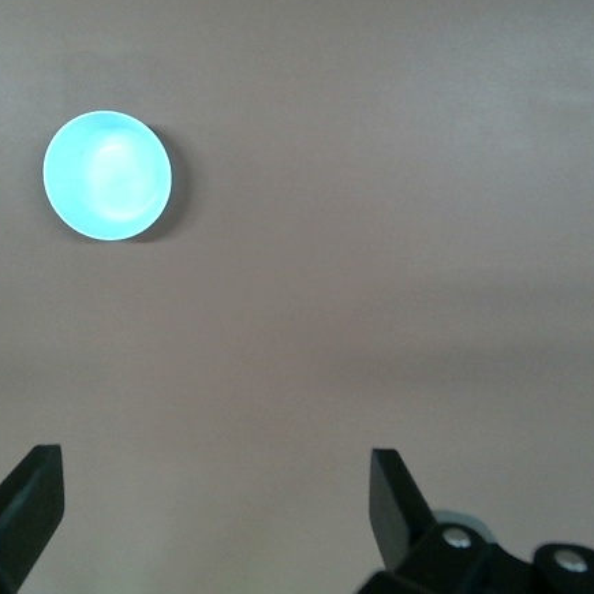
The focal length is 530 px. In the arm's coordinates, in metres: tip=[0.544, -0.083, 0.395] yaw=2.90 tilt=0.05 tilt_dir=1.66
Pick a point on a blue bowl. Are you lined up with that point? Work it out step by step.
Blue bowl: pixel (105, 163)
Where the gripper would land: (235, 265)
Error right in the image ≈ -0.127 m
Error up in the image ≈ 0.105 m
Image right, in the arm's axes = (cos(yaw), sin(yaw)) = (cos(2.90), sin(2.90)) = (-0.971, 0.239)
Image up, in the arm's axes = (-sin(yaw), cos(yaw)) = (-0.239, -0.971)
Move = error right × image right + error up × image up = -0.127 × (-0.971, 0.239) + 0.105 × (-0.239, -0.971) = (0.098, -0.132) m
Goal = tip + move = (0.544, -0.083) + (0.098, -0.132) = (0.642, -0.215) m
Length of the move = √(0.098² + (-0.132)²) = 0.164 m
Lined up (within 0.02 m)? 0.164 ≥ 0.02, so no
